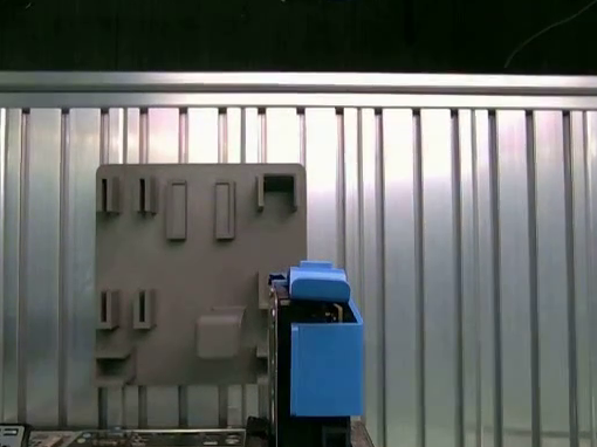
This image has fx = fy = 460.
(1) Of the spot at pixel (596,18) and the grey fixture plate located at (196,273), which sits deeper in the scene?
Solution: The more distant is the spot at pixel (596,18).
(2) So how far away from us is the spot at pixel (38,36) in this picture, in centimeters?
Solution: Roughly 126.2 centimetres.
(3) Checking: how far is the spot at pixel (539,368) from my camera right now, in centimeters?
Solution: It's 47.6 centimetres away.
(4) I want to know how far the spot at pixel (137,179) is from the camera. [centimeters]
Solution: Looks like 43.0 centimetres.
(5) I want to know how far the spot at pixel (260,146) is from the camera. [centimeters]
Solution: 47.0 centimetres, roughly.
